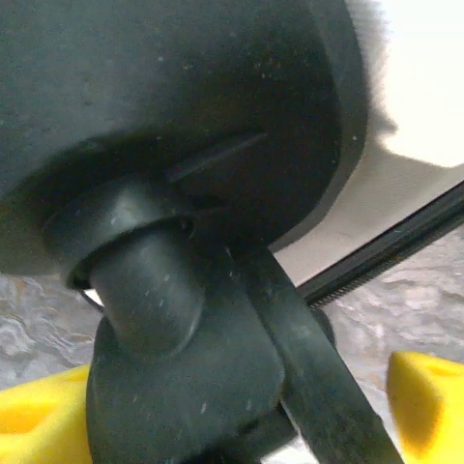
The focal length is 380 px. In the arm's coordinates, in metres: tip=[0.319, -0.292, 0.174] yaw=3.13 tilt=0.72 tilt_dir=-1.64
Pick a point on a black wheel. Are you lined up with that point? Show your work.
Black wheel: pixel (132, 116)
Spot straight below the gripper: (258, 375)
Offset right in the picture: about -0.020 m
Offset up in the picture: about 0.040 m
Picture right, in the arm's axes = (cos(yaw), sin(yaw)) = (cos(3.13), sin(3.13)) = (-1.000, 0.012)
Picture up, in the arm's axes = (-sin(yaw), cos(yaw)) = (-0.012, -1.000)
Move = offset right * picture right + offset up * picture up = -0.020 * (-1.000, 0.012) + 0.040 * (-0.012, -1.000) = (0.020, -0.040) m
New position = tip + move = (0.319, -0.292) + (0.020, -0.040) = (0.339, -0.332) m
Length of the move = sqrt(0.020^2 + (-0.040)^2) = 0.045 m
Lined up (within 0.02 m)? 0.045 >= 0.02, so no
